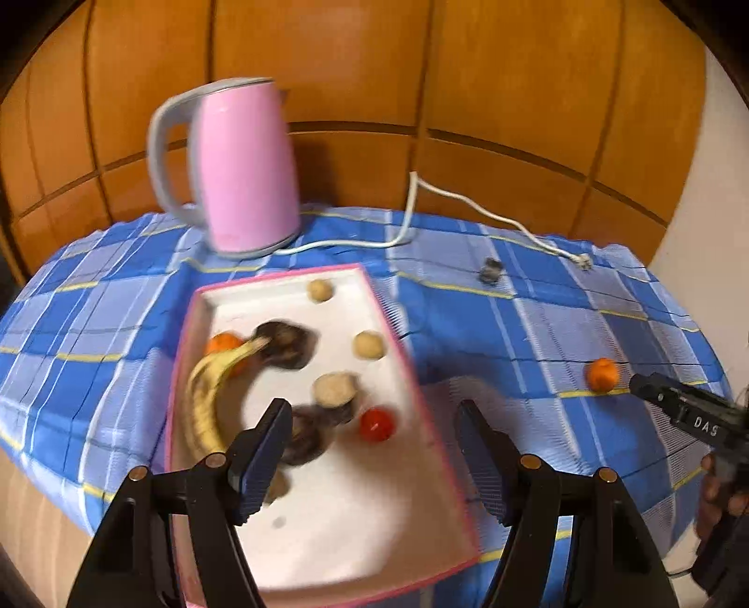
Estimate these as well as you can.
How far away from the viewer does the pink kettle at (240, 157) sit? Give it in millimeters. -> 270 millimeters
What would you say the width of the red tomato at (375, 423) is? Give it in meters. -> 0.026 meters
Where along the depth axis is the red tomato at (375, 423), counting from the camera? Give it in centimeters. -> 19.5 centimeters
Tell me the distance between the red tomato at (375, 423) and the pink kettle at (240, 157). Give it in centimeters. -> 31.9 centimeters
